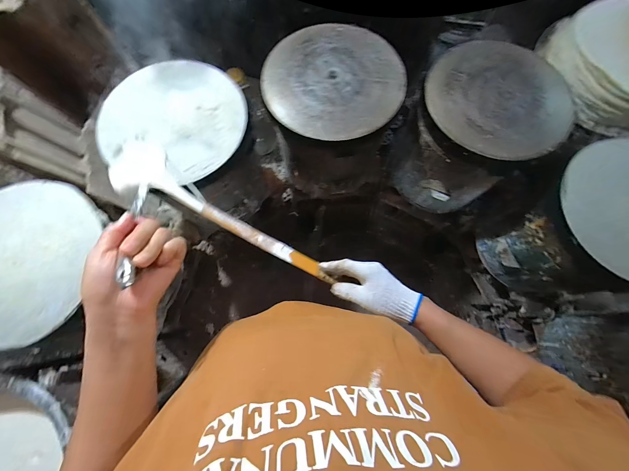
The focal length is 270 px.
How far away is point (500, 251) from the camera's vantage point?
2.572 feet

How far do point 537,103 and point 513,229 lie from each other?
317mm

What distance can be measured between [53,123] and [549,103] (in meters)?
1.481

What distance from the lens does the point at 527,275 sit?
0.746 meters

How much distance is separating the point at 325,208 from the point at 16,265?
100.2 centimetres

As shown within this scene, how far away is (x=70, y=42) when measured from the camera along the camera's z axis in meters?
0.875

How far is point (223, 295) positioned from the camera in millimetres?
1267

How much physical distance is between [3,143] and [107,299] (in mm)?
939

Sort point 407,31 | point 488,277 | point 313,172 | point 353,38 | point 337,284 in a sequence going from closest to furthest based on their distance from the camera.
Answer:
1. point 337,284
2. point 353,38
3. point 313,172
4. point 488,277
5. point 407,31

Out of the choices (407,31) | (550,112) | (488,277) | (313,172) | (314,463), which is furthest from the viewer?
(407,31)

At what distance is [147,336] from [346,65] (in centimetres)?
67.5

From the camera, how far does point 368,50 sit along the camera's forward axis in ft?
2.118

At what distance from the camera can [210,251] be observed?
4.156 ft

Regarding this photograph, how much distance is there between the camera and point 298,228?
1394 mm

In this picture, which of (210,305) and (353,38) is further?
(210,305)

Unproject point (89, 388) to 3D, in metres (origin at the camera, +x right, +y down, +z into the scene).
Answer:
(-0.217, 0.148, 0.259)

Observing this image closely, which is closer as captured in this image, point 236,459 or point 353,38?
point 236,459

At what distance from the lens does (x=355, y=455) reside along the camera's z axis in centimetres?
18.5

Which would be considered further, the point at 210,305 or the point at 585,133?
the point at 210,305

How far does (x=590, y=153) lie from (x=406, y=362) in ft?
2.538

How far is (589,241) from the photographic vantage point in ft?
2.186

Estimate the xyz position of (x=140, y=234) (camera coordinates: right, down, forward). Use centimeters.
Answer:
(-18.1, -0.1, 28.0)

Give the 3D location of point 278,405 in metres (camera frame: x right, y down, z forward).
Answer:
(-0.030, 0.142, 0.225)
